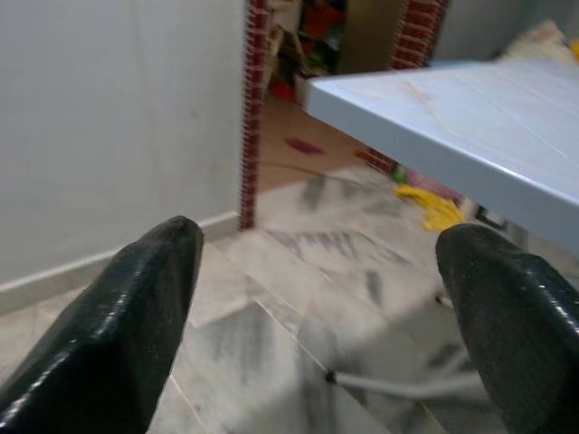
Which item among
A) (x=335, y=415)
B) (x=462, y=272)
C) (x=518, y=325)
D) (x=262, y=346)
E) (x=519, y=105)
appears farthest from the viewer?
(x=262, y=346)

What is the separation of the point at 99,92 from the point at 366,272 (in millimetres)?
964

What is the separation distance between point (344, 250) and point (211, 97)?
0.707 metres

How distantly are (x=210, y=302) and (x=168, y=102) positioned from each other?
58.1cm

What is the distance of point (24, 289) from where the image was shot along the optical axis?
0.986m

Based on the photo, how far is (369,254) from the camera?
1360 millimetres

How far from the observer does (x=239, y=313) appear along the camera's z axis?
107.3 centimetres

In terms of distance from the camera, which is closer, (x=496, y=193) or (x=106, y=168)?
(x=496, y=193)

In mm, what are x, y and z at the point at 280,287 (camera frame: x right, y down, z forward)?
(-21, 229, 1176)

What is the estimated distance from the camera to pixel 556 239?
12.11 inches

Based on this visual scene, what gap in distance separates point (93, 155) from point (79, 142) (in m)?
0.048

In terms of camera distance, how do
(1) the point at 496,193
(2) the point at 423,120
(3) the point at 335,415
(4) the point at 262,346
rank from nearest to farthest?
(1) the point at 496,193, (2) the point at 423,120, (3) the point at 335,415, (4) the point at 262,346

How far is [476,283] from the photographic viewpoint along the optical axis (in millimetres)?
82

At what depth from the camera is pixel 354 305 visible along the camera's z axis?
114.6 cm

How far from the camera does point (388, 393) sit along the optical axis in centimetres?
84.9

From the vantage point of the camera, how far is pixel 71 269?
1042mm

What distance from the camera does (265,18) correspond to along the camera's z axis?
3.369ft

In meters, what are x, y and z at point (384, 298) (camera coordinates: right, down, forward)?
(0.311, 0.265, 1.180)

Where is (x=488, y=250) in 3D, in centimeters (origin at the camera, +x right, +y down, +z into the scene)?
(4.4, 0.7, 8.0)

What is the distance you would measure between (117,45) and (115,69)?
0.174 feet

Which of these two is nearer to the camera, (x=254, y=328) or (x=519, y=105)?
(x=519, y=105)

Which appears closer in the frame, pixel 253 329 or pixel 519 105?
pixel 519 105

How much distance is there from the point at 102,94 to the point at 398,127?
2.526ft
